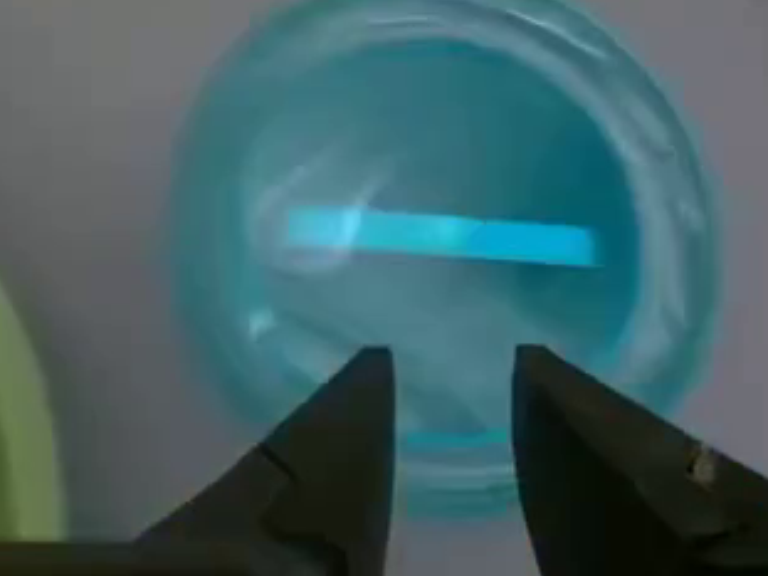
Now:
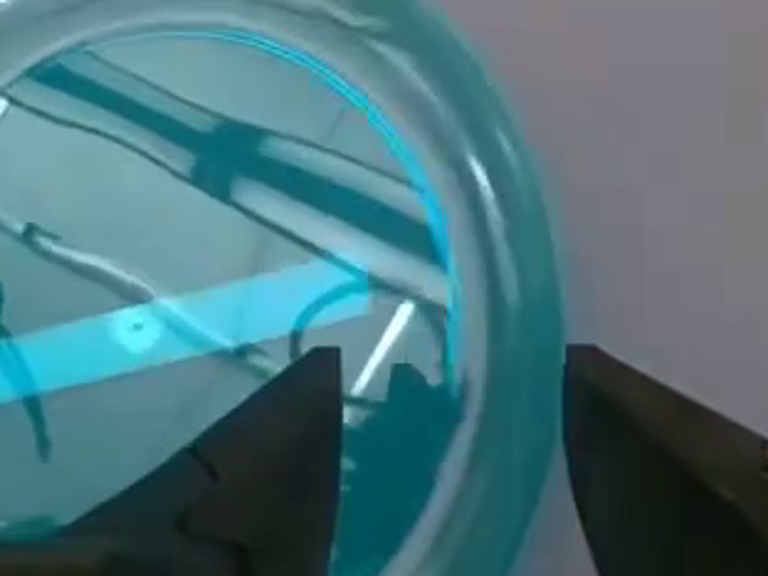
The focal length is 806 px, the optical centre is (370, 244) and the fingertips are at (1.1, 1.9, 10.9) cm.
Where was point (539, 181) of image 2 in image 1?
[716, 220]
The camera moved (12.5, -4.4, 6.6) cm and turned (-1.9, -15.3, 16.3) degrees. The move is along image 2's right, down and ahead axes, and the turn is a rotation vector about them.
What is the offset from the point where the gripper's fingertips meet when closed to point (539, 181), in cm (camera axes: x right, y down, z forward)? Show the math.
Same point in image 1: (716, 220)
Lens distortion: small
With the camera's turn undone = (716, 220) rotated by (1.9, 15.3, -16.3) degrees = (980, 40)
Disparity in x = 980 - 539 = 441 px
Pixels from centre = 980 - 370 = 610 px
Depth = (focal length * move right - pixels from centre * move ahead) / disparity = (806 * 12.5 - 610 * 6.6) / 441 = (10075 - 4026) / 441 = 6049 / 441 = 13.7 cm
Right of the camera = (x - centre x) * depth / focal length = (539 - 370) * 13.7 / 806 = 2.9 cm
Down from the camera = (y - centre y) * depth / focal length = (181 - 244) * 13.7 / 806 = -1.1 cm
Offset = (right, down, depth) - fingertips = (2.9, -1.1, 13.7) - (1.1, 1.9, 10.9) = (1.8, -3.0, 2.8) cm
Between the fingers? no
